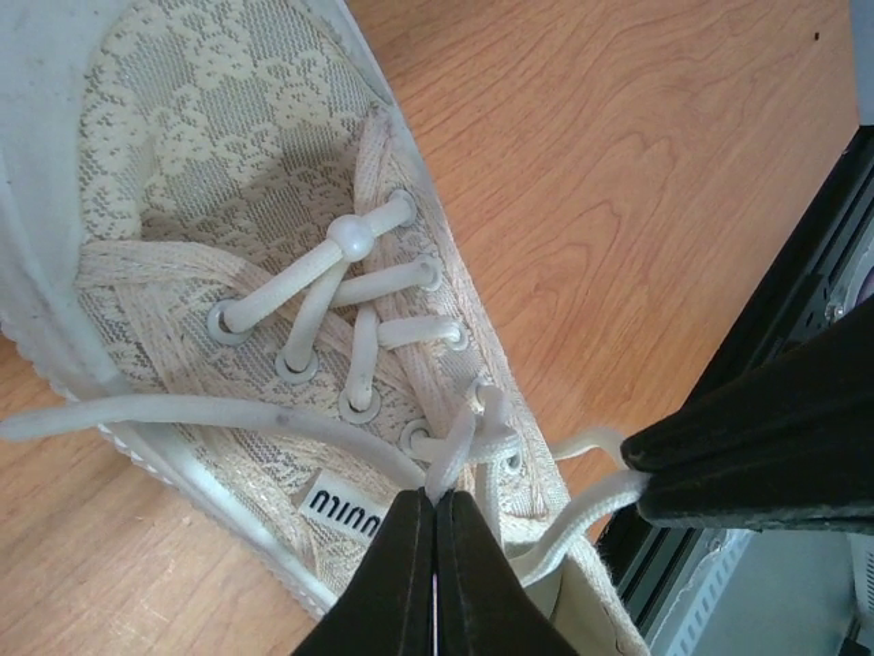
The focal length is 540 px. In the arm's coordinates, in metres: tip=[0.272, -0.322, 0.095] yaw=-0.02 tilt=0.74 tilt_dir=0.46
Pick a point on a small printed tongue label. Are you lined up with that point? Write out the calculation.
Small printed tongue label: at (335, 504)
Where the gripper would land if it went straight down: (358, 477)
Gap right in the image ≈ -0.005 m
Gap up in the image ≈ -0.006 m
Image right, in the arm's axes = (cos(yaw), sin(yaw)) = (cos(-0.02), sin(-0.02)) = (1.000, -0.020)
Image up, in the arm's axes = (-sin(yaw), cos(yaw)) = (0.020, 1.000)
Move = gap right × image right + gap up × image up = -0.005 × (1.000, -0.020) + (-0.006) × (0.020, 1.000) = (-0.005, -0.006) m
Goal = tip + move = (0.272, -0.322) + (-0.005, -0.006) = (0.267, -0.328) m
Distance to move = √((-0.005)² + (-0.006)²) = 0.008 m
Lined up (within 0.02 m)? 0.008 < 0.02, so yes
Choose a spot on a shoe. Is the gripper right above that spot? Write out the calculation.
Shoe: at (235, 276)
Where the gripper would land if it went straight down: (358, 477)
Gap right in the image ≈ -0.022 m
Gap up in the image ≈ 0.044 m
Image right, in the arm's axes = (cos(yaw), sin(yaw)) = (cos(-0.02), sin(-0.02)) = (1.000, -0.020)
Image up, in the arm's axes = (-sin(yaw), cos(yaw)) = (0.020, 1.000)
Move = gap right × image right + gap up × image up = -0.022 × (1.000, -0.020) + 0.044 × (0.020, 1.000) = (-0.021, 0.044) m
Goal = tip + move = (0.272, -0.322) + (-0.021, 0.044) = (0.251, -0.278) m
Distance to move = √((-0.021)² + 0.044²) = 0.049 m
Lined up (within 0.02 m)? 0.049 ≥ 0.02, so no
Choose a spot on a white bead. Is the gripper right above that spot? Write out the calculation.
White bead: at (350, 231)
Where the gripper would land if it went straight down: (358, 477)
Gap right in the image ≈ -0.002 m
Gap up in the image ≈ 0.052 m
Image right, in the arm's axes = (cos(yaw), sin(yaw)) = (cos(-0.02), sin(-0.02)) = (1.000, -0.020)
Image up, in the arm's axes = (-sin(yaw), cos(yaw)) = (0.020, 1.000)
Move = gap right × image right + gap up × image up = -0.002 × (1.000, -0.020) + 0.052 × (0.020, 1.000) = (-0.001, 0.052) m
Goal = tip + move = (0.272, -0.322) + (-0.001, 0.052) = (0.271, -0.270) m
Distance to move = √((-0.001)² + 0.052²) = 0.052 m
Lined up (within 0.02 m)? 0.052 ≥ 0.02, so no
